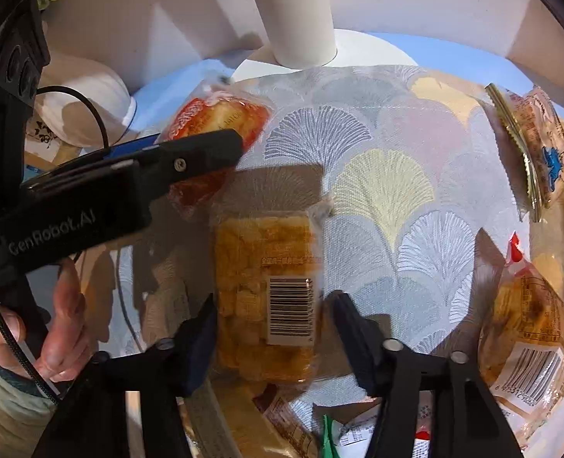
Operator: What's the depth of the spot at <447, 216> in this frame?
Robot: About 117 mm.
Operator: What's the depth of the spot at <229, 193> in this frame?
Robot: About 147 mm.
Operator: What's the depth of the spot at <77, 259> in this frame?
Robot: About 179 mm.
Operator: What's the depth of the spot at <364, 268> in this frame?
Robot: About 125 mm.
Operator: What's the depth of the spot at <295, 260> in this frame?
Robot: About 101 mm.
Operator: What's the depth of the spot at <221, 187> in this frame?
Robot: About 145 mm.
